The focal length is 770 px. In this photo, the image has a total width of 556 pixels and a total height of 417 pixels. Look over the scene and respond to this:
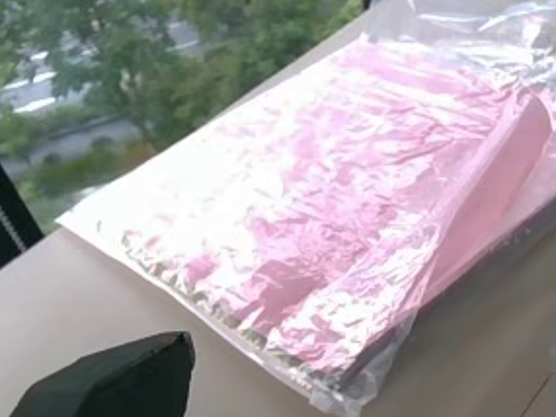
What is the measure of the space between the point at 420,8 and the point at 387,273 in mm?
324

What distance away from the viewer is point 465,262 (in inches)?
15.85

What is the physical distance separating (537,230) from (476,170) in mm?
52

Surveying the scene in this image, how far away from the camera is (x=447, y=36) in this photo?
627 millimetres

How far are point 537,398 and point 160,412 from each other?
0.29 meters

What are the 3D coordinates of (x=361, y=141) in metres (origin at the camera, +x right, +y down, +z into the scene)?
(0.059, -0.045, 0.540)

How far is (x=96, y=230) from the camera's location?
1.758 feet

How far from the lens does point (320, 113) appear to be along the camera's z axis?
59.2 centimetres

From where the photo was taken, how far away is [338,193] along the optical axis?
490mm

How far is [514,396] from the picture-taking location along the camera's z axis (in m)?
0.34

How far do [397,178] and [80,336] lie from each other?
209 mm

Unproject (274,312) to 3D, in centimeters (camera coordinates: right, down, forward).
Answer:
(-0.1, 5.5, 41.0)

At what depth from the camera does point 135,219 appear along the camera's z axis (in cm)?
53.6

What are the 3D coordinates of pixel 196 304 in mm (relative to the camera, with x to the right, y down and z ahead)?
(-44, 54, 438)

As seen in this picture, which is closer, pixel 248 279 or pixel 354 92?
pixel 248 279

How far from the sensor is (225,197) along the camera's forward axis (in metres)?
0.53

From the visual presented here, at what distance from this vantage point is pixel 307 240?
456 mm

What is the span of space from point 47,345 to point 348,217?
0.19 meters

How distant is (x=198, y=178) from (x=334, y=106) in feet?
0.39
